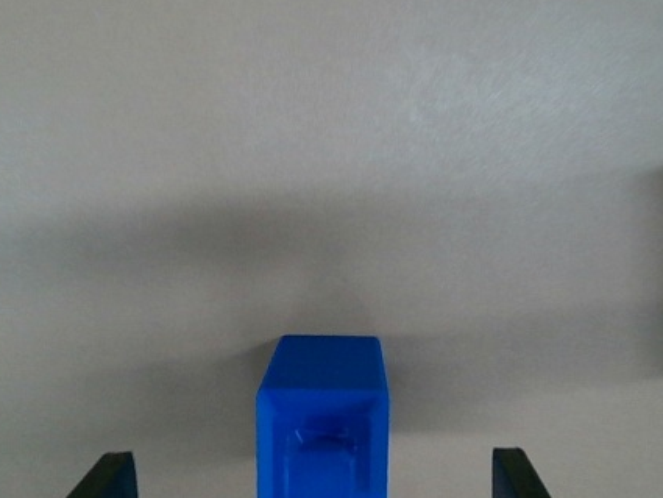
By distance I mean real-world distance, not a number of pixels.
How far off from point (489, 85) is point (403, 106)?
0.126 ft

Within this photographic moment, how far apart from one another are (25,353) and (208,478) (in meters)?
0.10

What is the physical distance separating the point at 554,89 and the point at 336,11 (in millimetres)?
100

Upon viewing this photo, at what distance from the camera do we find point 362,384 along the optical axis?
21.1 centimetres

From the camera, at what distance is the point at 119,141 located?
267 millimetres

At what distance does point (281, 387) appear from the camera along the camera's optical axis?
20.8 centimetres

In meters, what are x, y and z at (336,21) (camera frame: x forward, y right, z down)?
(0.256, 0.002, -0.098)

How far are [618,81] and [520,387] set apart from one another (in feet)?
0.47

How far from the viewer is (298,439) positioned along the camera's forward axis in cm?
20.5

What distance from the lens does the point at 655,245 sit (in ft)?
0.86

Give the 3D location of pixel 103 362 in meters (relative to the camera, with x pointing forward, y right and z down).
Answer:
(0.282, -0.105, 0.052)

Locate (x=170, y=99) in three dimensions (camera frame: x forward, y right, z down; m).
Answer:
(0.264, -0.070, -0.065)

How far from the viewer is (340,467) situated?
20.2 centimetres

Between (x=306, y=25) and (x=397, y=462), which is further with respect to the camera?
(x=397, y=462)

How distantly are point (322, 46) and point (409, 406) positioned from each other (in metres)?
0.17

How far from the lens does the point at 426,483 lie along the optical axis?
0.28 m

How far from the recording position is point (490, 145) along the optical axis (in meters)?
0.26

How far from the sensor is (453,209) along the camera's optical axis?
10.43 inches

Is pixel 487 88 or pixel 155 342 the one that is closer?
pixel 487 88

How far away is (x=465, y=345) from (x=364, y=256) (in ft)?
0.20

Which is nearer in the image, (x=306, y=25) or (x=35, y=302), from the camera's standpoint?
(x=306, y=25)
